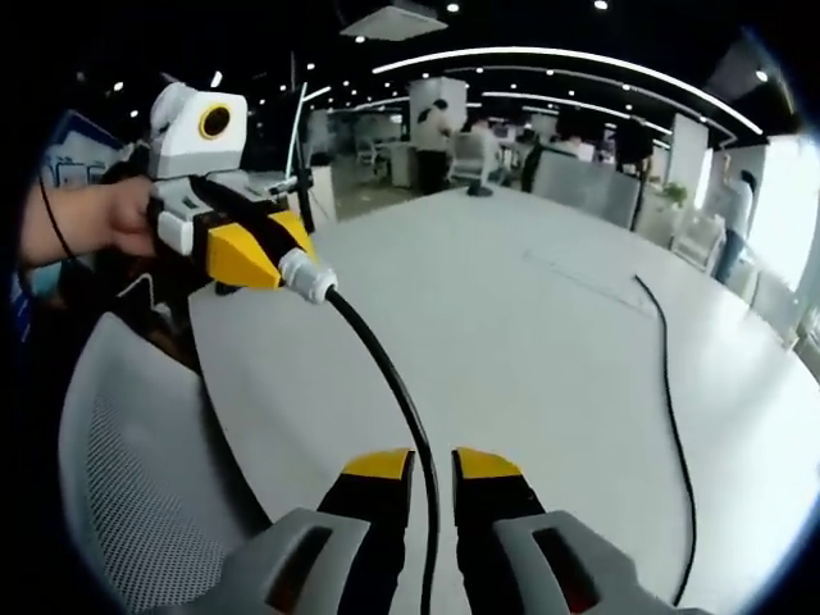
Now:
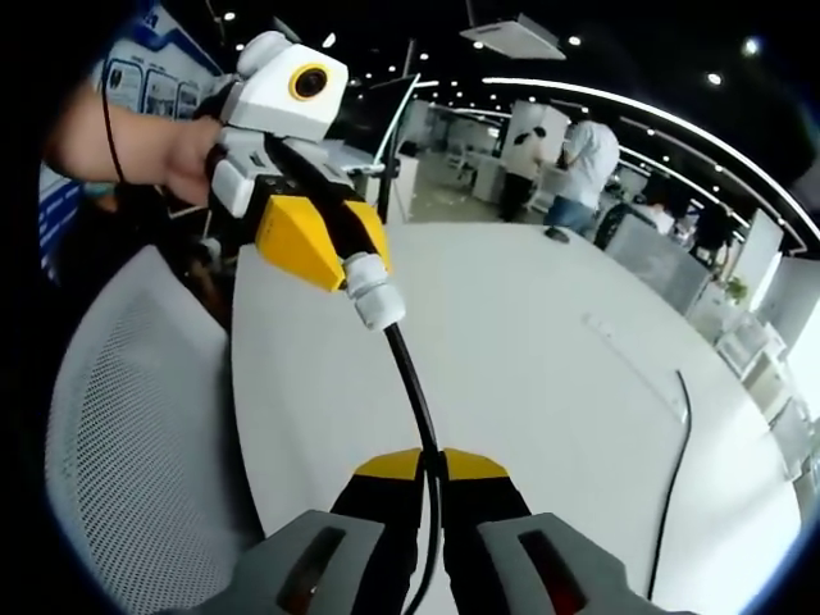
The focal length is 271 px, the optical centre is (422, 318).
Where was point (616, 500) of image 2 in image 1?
[617, 401]
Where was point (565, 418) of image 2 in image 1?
[535, 342]
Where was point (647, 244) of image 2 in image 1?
[573, 175]
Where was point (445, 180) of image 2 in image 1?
[362, 178]
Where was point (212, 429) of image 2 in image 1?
[212, 464]
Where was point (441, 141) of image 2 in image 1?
[348, 143]
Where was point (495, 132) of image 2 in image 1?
[398, 118]
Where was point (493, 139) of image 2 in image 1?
[398, 124]
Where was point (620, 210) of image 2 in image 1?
[538, 153]
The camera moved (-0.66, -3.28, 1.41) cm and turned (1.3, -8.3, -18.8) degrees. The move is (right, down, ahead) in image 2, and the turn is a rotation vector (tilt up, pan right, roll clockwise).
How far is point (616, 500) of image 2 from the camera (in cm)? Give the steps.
Same point in image 1: (617, 401)
Lens distortion: too large to triangulate
Depth by eye ≈ 19.5 cm
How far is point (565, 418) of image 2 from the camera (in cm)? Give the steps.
Same point in image 1: (535, 342)
Lens distortion: too large to triangulate
Depth by eye ≈ 28.7 cm
